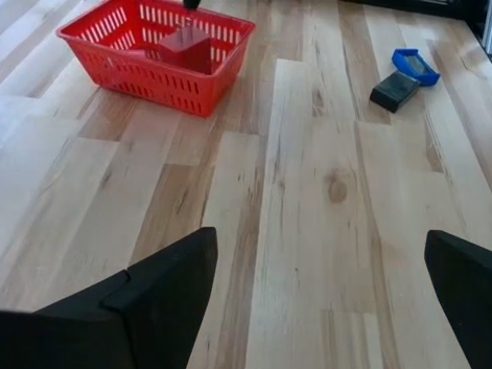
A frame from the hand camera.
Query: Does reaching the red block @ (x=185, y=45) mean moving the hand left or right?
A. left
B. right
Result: A.
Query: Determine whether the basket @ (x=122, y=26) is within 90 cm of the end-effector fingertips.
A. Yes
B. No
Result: A.
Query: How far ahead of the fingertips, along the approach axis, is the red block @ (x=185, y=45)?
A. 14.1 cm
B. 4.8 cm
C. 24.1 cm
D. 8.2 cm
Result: C.
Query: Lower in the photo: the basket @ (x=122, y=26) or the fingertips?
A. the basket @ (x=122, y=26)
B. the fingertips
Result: B.
